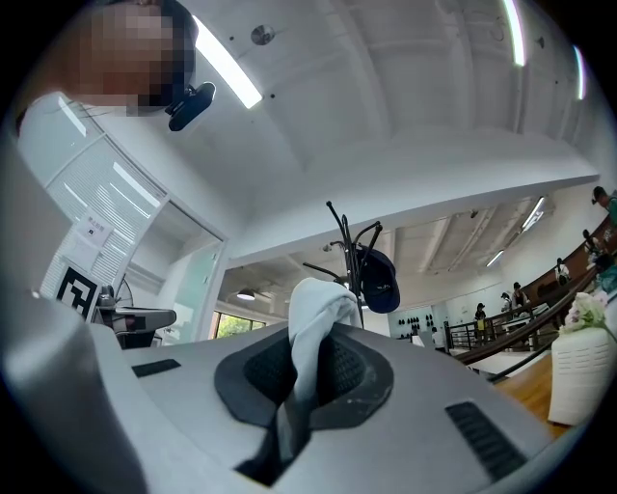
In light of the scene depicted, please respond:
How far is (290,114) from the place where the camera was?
50.49 inches

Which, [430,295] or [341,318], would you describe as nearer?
[341,318]

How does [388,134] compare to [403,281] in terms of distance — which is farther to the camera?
[403,281]

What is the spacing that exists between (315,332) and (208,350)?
60 millimetres

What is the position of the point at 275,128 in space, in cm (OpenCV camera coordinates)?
(-42.5, -135.0, 132.7)

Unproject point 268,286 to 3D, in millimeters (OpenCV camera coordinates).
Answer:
(-1278, 1032, 3998)

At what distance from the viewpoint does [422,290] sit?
3.86 meters

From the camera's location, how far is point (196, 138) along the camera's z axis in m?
1.25

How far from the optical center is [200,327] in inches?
41.38

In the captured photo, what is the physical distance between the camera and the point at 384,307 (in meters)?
0.43

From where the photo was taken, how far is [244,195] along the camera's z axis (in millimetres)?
1969

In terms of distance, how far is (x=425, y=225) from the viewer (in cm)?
254.0

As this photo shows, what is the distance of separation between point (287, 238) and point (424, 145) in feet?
6.17

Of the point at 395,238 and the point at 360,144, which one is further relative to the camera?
the point at 395,238

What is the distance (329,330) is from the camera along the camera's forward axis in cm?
8.7

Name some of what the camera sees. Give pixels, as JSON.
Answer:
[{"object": "dark cap", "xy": [378, 279]}]

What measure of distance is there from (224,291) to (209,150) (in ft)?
10.29

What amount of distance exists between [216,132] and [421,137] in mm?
2459
